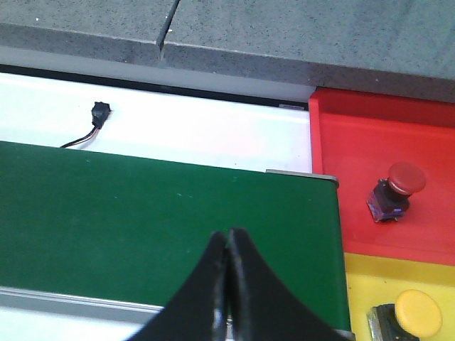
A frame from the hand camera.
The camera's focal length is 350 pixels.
Q: Please give the three-axis offset from the jaws to the yellow tray seen at [362, 284].
A: right 14.3 cm; down 18.4 cm; forward 21.1 cm
Q: Left/right offset of the red tray seen at [384, 156] with respect to the end effector?
A: right 21.4 cm
Q: How far past the fingertips, in the pointing direction, is the red tray seen at [384, 156]?
A: 36.2 cm
